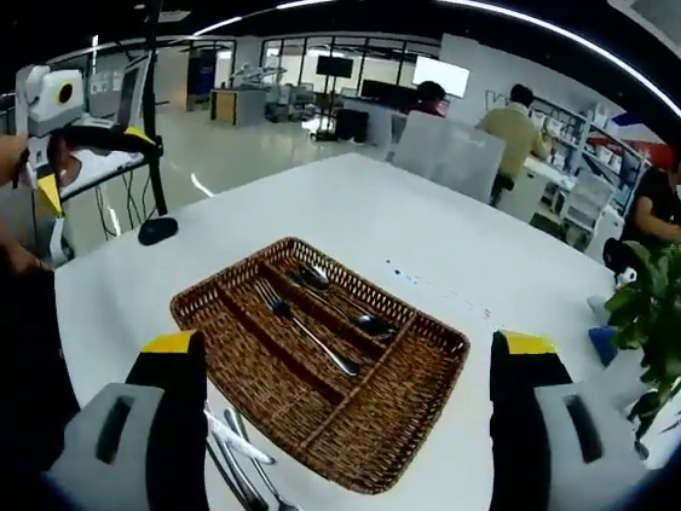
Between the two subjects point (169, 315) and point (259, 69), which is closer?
point (169, 315)

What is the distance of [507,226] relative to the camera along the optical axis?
29.21 inches

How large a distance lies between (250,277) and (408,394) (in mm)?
300

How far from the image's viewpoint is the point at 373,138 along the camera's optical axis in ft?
13.461

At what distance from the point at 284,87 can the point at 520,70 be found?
489.9 centimetres

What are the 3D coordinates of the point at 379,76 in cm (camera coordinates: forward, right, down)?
(437.0, 81.5, -372.2)

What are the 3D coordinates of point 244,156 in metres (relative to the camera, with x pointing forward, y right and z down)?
(3.189, -1.337, -1.349)

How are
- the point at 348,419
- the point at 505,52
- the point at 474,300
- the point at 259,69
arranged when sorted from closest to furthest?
the point at 348,419 < the point at 474,300 < the point at 505,52 < the point at 259,69

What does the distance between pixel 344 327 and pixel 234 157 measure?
134.50 inches

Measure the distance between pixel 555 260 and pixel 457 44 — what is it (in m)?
5.077

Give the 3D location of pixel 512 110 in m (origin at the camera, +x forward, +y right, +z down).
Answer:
(1.425, 1.355, -1.091)

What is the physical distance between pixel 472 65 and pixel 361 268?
17.069 ft

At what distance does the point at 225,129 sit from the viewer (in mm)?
4177

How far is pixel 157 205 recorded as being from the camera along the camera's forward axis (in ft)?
2.208

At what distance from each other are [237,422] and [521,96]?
7.839 ft

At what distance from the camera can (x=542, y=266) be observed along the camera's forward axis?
0.576m

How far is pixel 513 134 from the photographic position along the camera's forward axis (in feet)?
4.877

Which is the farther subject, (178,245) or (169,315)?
(178,245)

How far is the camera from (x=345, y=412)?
0.884 ft

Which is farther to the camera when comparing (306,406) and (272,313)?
(272,313)

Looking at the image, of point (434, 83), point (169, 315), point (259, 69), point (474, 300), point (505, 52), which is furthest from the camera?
point (259, 69)

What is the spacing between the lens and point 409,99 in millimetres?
4048

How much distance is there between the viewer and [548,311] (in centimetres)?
43.7
